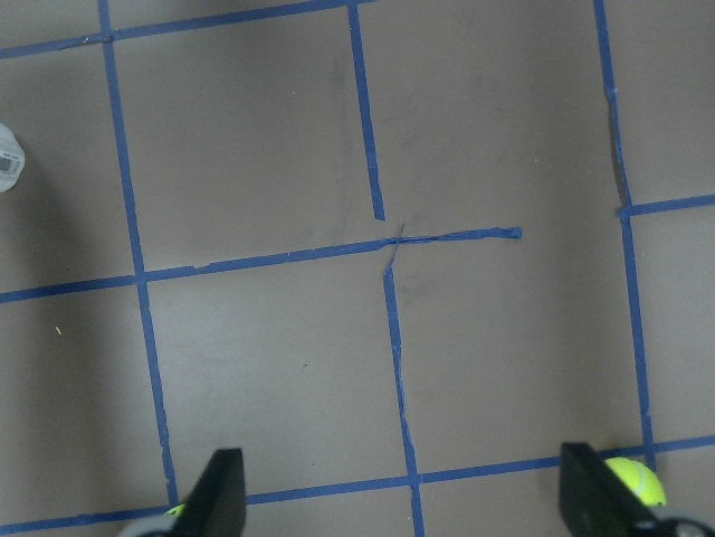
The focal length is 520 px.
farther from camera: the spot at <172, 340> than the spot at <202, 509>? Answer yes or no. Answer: yes
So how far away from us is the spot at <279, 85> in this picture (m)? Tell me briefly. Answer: About 0.51 metres.
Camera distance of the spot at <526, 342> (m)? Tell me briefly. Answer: The camera is 0.52 metres from the spot at <526, 342>.
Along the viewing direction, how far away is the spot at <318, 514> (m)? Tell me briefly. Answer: It's roughly 0.53 metres from the lens.
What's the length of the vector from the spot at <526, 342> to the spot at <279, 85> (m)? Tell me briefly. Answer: About 0.35 metres.
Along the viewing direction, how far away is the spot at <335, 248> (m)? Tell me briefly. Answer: I'd estimate 0.52 metres.
